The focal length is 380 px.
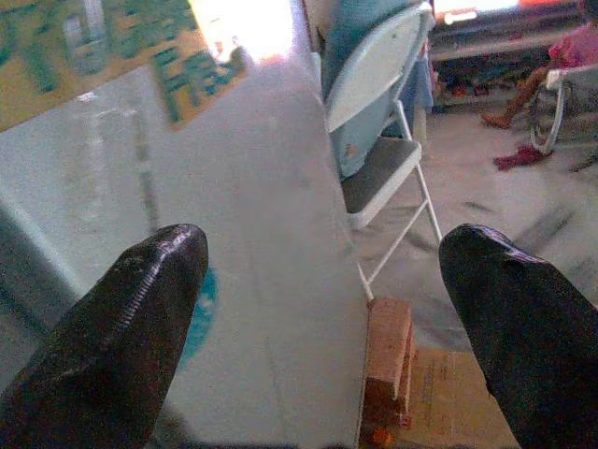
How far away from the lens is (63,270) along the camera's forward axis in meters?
0.157

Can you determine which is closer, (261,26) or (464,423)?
(261,26)

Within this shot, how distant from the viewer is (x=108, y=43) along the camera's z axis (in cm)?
18.1

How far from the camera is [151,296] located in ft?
0.228

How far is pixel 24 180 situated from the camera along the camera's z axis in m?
0.145

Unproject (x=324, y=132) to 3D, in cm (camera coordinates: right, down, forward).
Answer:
(3.4, -13.4, 55.8)

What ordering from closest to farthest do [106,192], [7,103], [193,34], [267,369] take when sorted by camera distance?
1. [7,103]
2. [106,192]
3. [193,34]
4. [267,369]

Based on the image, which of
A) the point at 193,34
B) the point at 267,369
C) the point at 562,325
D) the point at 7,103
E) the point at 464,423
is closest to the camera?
the point at 562,325

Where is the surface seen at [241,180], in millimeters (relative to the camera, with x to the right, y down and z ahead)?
(-48, -35, 304)

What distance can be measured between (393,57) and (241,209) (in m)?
0.630

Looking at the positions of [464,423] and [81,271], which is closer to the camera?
[81,271]

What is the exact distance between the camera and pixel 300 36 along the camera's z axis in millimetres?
463

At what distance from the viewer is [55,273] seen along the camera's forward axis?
0.154m

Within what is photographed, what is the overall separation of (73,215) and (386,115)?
941mm

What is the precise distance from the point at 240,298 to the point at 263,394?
98mm

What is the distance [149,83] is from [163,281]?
0.167 m

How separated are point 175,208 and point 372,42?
1.761 feet

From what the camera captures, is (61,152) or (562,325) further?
(61,152)

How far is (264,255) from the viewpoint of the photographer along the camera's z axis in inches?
13.34

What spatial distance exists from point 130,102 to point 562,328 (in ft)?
0.661

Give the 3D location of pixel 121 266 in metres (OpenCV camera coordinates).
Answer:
(-0.035, 0.008, 0.073)

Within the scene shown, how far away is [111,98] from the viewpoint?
0.600ft

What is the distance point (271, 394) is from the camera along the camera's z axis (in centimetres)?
34.4
